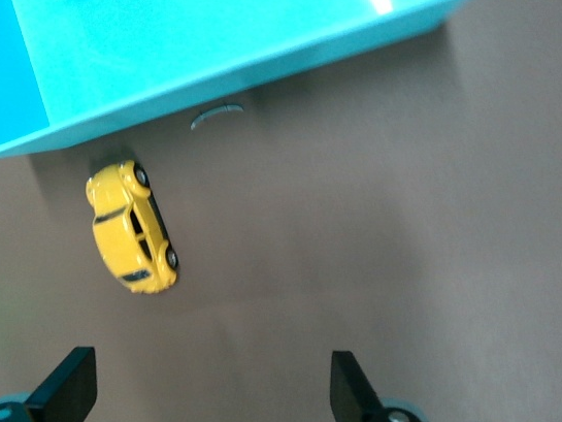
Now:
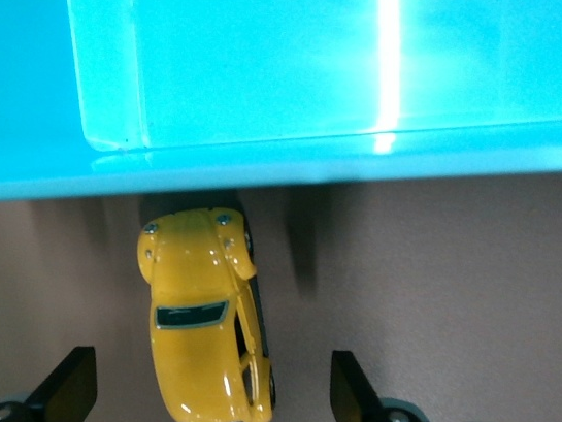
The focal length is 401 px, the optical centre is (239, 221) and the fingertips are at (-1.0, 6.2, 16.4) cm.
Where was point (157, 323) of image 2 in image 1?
[95, 223]
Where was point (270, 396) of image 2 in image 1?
[167, 260]
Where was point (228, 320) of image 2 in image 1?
[125, 214]
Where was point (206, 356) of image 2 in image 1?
[115, 233]
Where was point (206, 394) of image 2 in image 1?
[121, 254]
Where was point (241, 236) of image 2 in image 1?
[132, 173]
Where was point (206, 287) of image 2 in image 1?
[116, 201]
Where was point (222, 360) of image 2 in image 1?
[123, 234]
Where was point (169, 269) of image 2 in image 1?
[99, 196]
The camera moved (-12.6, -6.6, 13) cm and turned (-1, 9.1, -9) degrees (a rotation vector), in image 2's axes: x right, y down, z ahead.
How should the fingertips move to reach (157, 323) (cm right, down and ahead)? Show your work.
Same point in image 1: (95, 223)
Lens distortion: small
With the camera's turn undone = (95, 223) rotated by (1, -9.1, 9) degrees = (20, 186)
Parallax in x = 20 - 157 = -137 px
Pixels from centre = 20 - 239 = -219 px
Depth = (focal length · move right - pixels from centre · move ahead) / parallax = (401 · (-12.6) - (-219) · 13) / (-137) = (-5052.6 - (-2847)) / (-137) = -2205.6 / (-137) = 16.1 cm
Right of the camera = (x - centre x) · depth / focal length = (157 - 239) · 16.1 / 401 = -3.3 cm
Down from the camera = (y - centre y) · depth / focal length = (323 - 221) · 16.1 / 401 = 4.1 cm
From the fingertips = (right, down, depth) - fingertips = (-3.3, 4.1, 16.1) - (-1.0, 6.2, 16.4) = (-2.3, -2.1, -0.3) cm
Would the fingertips close on that exact spot? no
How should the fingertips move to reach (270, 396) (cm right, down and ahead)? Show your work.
Same point in image 1: (167, 260)
Lens distortion: small
With the camera's turn undone = (167, 260) rotated by (1, -9.1, 9) degrees = (94, 237)
Parallax in x = 94 - 270 = -176 px
Pixels from centre = 94 - 239 = -145 px
Depth = (focal length · move right - pixels from centre · move ahead) / parallax = (401 · (-12.6) - (-145) · 13) / (-176) = (-5052.6 - (-1885)) / (-176) = -3167.6 / (-176) = 18.0 cm
Right of the camera = (x - centre x) · depth / focal length = (270 - 239) · 18.0 / 401 = 1.4 cm
Down from the camera = (y - centre y) · depth / focal length = (396 - 221) · 18.0 / 401 = 7.9 cm
From the fingertips = (right, down, depth) - fingertips = (1.4, 7.9, 18.0) - (-1.0, 6.2, 16.4) = (2.4, 1.7, 1.6) cm
Would the fingertips close on that exact spot? no
